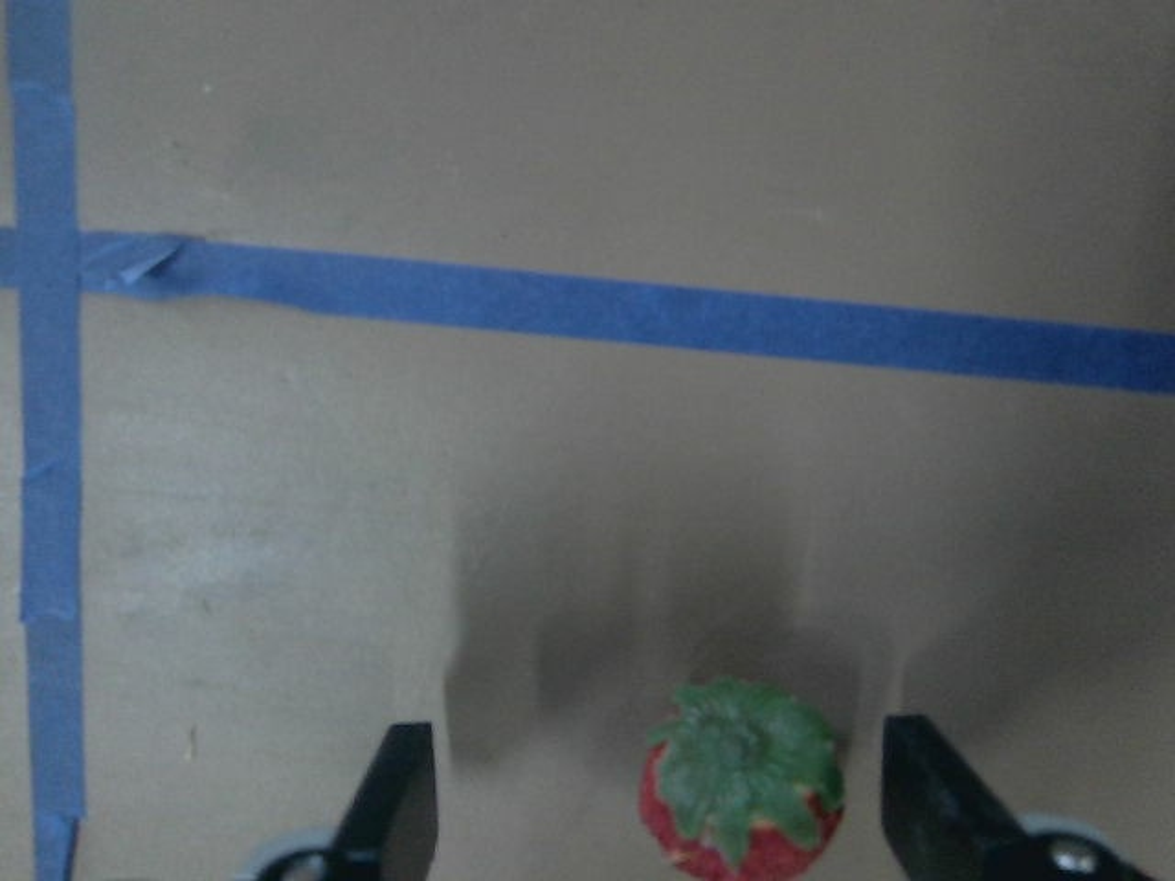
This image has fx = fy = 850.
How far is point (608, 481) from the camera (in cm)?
14.5
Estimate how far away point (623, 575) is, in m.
0.15
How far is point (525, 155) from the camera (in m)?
0.14
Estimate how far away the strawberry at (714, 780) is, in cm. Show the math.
Physical span ≈ 3.0 cm
Opposite edges: (643, 780), (841, 780)
Span in the image = 841 − 643 = 198 px
Depth = focal length × physical span ÷ span in the image = 850 × 3.0 ÷ 198 = 12.9 cm
